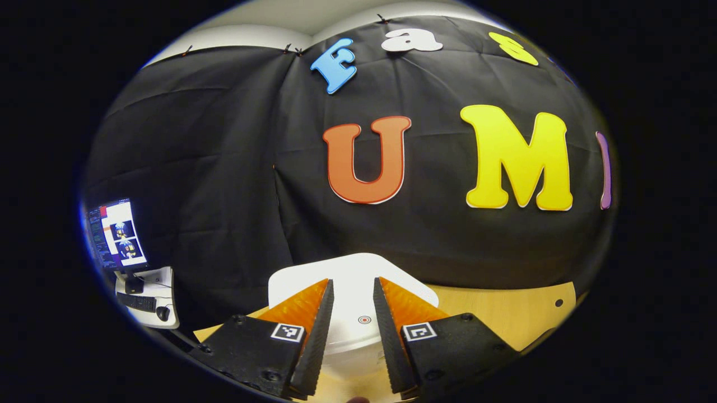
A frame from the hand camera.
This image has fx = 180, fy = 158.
Of the two, the point at (x=474, y=106) and the point at (x=260, y=178), the one nearest the camera is the point at (x=474, y=106).
Of the two, the point at (x=397, y=174) and the point at (x=261, y=262), the one nearest the camera is the point at (x=397, y=174).
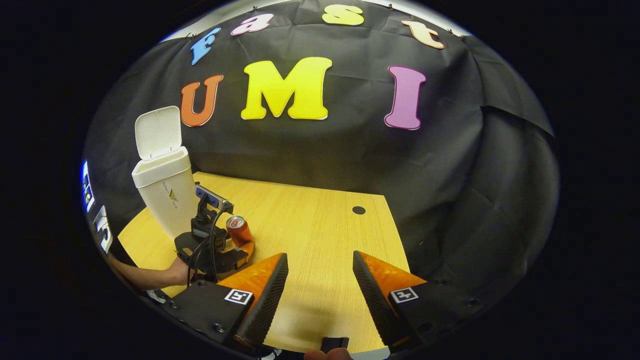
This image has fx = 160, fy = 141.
Of the two, the point at (x=292, y=163) and the point at (x=335, y=231), the one nearest the camera is the point at (x=335, y=231).
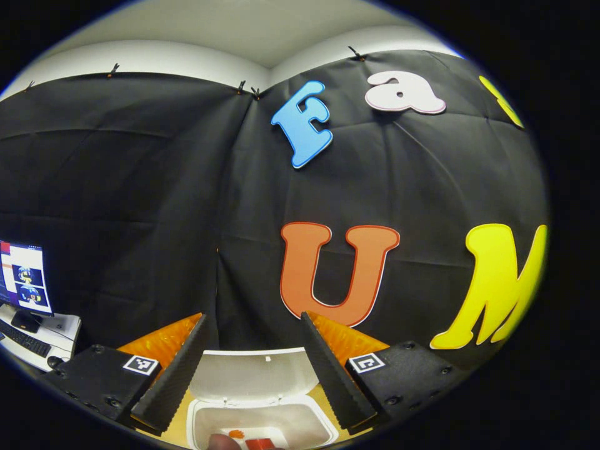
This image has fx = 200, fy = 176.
Of the two, the point at (x=330, y=176) and the point at (x=284, y=169), the one nearest the camera is the point at (x=330, y=176).
